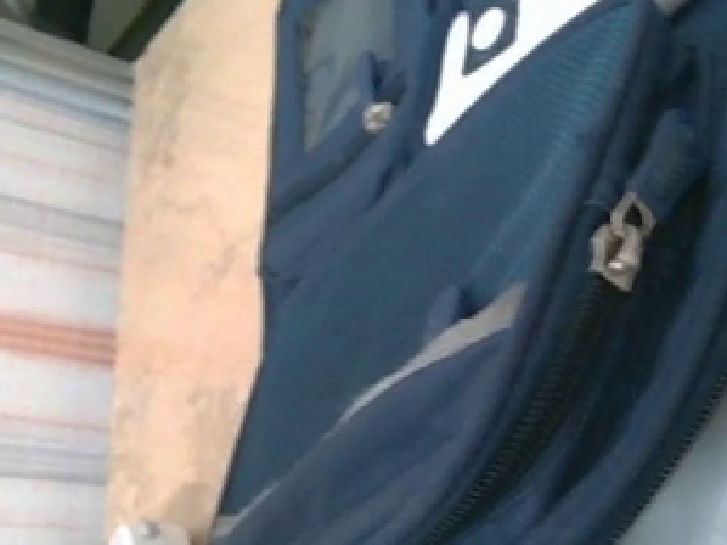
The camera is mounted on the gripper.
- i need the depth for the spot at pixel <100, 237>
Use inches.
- 34.6 inches
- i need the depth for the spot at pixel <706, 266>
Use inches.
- 6.8 inches
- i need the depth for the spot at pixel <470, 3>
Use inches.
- 13.1 inches
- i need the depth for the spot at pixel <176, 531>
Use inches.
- 23.4 inches
